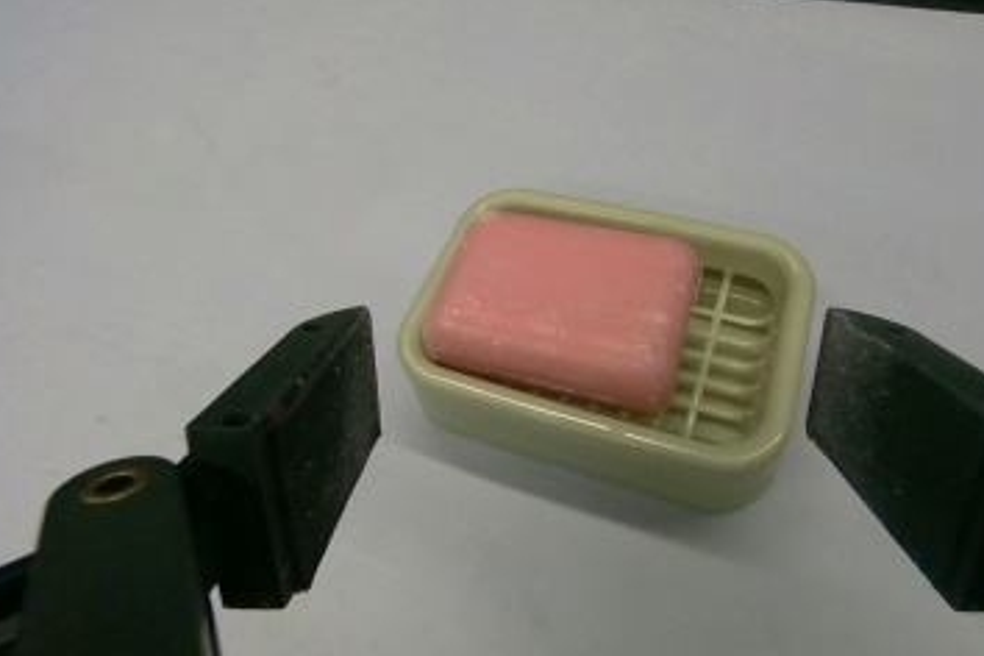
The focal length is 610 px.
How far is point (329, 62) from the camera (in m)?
0.335
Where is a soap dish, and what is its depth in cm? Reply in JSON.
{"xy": [693, 454], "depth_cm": 16.3}
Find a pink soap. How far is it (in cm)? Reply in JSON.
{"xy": [562, 301], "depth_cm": 17.6}
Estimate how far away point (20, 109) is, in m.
0.350
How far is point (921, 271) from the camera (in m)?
0.222
